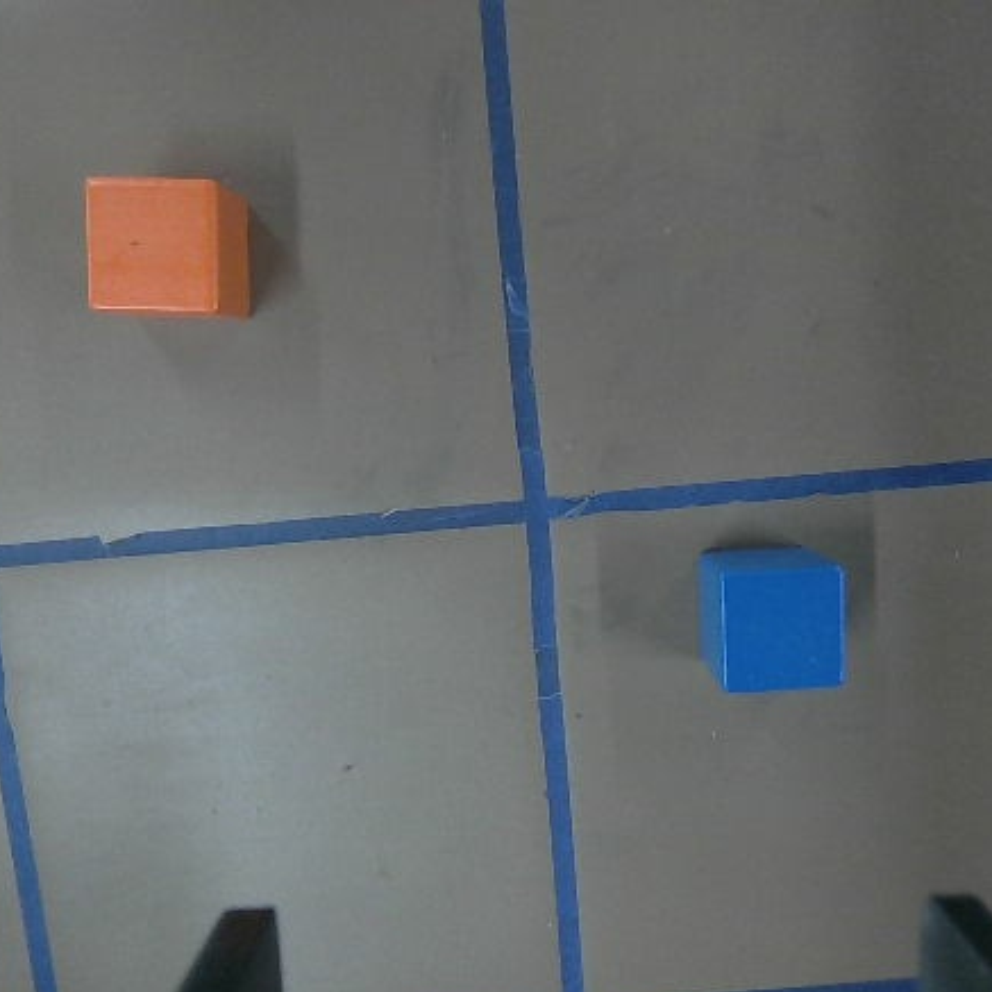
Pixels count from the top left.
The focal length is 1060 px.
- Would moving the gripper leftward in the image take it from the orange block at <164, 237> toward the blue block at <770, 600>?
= no
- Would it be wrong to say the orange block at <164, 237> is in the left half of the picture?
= no
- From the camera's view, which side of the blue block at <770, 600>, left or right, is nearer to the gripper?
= left
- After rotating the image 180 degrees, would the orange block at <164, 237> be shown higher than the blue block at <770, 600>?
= no
